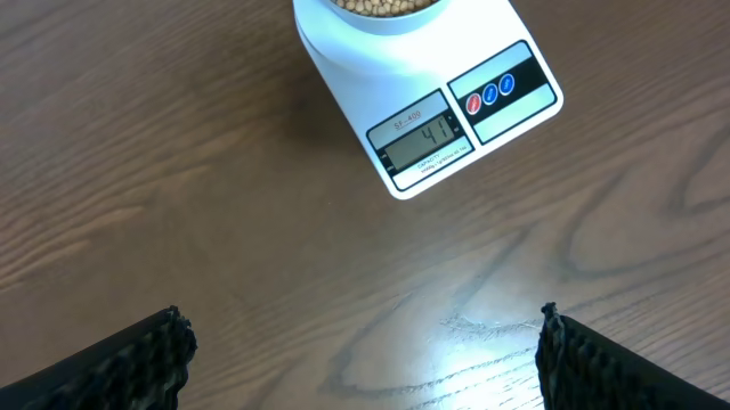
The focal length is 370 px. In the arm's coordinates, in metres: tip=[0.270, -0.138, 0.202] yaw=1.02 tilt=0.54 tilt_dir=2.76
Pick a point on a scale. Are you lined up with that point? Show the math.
Scale: pixel (437, 74)
Going straight down, the gripper lands at: (391, 266)
Offset right in the image ≈ 0.035 m
Offset up in the image ≈ 0.148 m
Image right, in the arm's axes = (cos(yaw), sin(yaw)) = (cos(1.02), sin(1.02)) = (0.523, 0.852)
Image up, in the arm's axes = (-sin(yaw), cos(yaw)) = (-0.852, 0.523)
Move = offset right * image right + offset up * image up = 0.035 * (0.523, 0.852) + 0.148 * (-0.852, 0.523) = (-0.108, 0.107) m
Goal = tip + move = (0.270, -0.138) + (-0.108, 0.107) = (0.162, -0.031) m
Length of the move = sqrt((-0.108)^2 + 0.107^2) = 0.152 m
Lined up (within 0.02 m)? 0.152 >= 0.02, so no
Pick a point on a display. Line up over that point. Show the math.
Display: pixel (431, 136)
Going straight down, the gripper lands at: (391, 266)
Offset right in the image ≈ 0.030 m
Offset up in the image ≈ 0.102 m
Image right, in the arm's axes = (cos(yaw), sin(yaw)) = (cos(1.02), sin(1.02)) = (0.523, 0.852)
Image up, in the arm's axes = (-sin(yaw), cos(yaw)) = (-0.852, 0.523)
Move = offset right * image right + offset up * image up = 0.030 * (0.523, 0.852) + 0.102 * (-0.852, 0.523) = (-0.071, 0.079) m
Goal = tip + move = (0.270, -0.138) + (-0.071, 0.079) = (0.199, -0.059) m
Length of the move = sqrt((-0.071)^2 + 0.079^2) = 0.106 m
Lined up already (within 0.02 m)? 0.106 >= 0.02, so no
